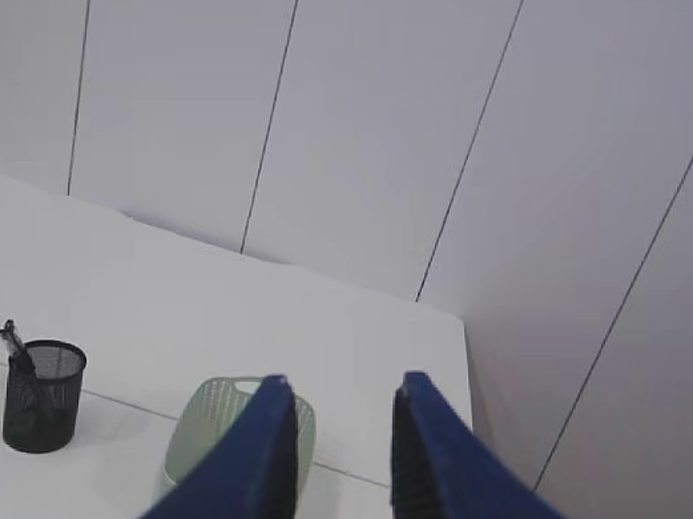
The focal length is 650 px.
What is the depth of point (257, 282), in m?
1.306
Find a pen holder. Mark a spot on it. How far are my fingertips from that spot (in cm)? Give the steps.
Where the fingertips would meet: pixel (342, 392), depth ≈ 12.1 cm
Pen holder: pixel (43, 399), depth ≈ 73.7 cm
Forward = object depth - fingertip depth = 73.7 - 12.1 = 61.6 cm
Right of the fingertips ≈ -34.1 cm
Down from the fingertips ≈ 13.7 cm
Distance = sqrt(forward^2 + right^2 + down^2) = sqrt(61.6^2 + (-34.1)^2 + 13.7^2) = 71.7 cm
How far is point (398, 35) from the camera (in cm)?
119.4
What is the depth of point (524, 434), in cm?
147.9
